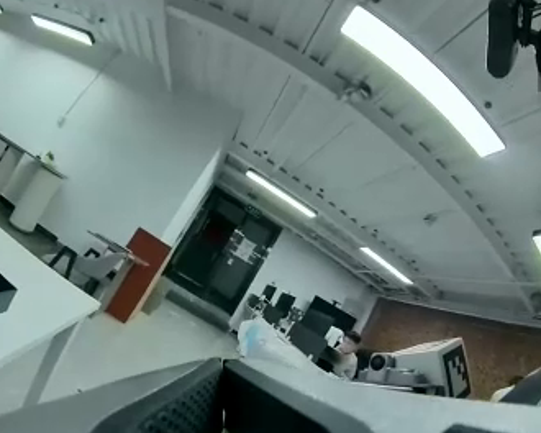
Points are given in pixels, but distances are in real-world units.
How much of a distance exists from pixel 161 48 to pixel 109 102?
39.17 inches

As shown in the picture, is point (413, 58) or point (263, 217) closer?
point (413, 58)

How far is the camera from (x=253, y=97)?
2.66 metres

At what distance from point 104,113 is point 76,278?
2069 millimetres

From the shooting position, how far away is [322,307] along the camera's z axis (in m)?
4.54

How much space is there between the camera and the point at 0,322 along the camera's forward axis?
24.4cm

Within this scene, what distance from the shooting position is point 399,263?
433.1cm

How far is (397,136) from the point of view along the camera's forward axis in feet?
6.72

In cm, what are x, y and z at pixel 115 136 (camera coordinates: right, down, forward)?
(-176.9, -98.3, 248.3)

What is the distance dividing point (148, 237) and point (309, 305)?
323.3 centimetres

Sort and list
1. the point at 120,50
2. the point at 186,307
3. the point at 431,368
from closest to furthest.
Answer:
1. the point at 431,368
2. the point at 120,50
3. the point at 186,307

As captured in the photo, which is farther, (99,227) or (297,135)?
(297,135)

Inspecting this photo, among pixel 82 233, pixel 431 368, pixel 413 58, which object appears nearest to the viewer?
pixel 431 368

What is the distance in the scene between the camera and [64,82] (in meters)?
2.30

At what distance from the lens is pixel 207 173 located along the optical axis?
3077 mm

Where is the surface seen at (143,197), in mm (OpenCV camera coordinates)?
(-1415, -235, 2537)

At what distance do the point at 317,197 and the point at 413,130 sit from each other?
2.05 meters

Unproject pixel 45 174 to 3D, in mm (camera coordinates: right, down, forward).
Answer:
(-2281, -496, 1890)

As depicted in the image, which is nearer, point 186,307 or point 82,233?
point 82,233

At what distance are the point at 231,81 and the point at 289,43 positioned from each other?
0.91 m

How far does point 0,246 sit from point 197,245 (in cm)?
358.4

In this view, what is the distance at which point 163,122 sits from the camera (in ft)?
8.89

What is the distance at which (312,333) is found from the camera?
7.767ft
